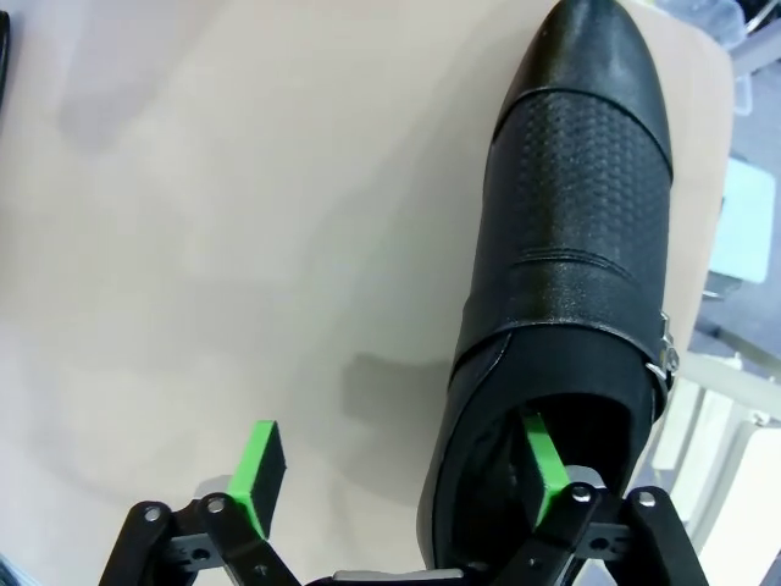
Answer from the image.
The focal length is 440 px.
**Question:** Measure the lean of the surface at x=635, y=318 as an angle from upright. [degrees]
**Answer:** 46

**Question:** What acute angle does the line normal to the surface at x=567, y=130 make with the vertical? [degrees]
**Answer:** 27

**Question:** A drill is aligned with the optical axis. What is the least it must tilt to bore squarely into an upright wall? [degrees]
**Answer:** 80

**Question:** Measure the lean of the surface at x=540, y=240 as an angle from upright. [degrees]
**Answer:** 44

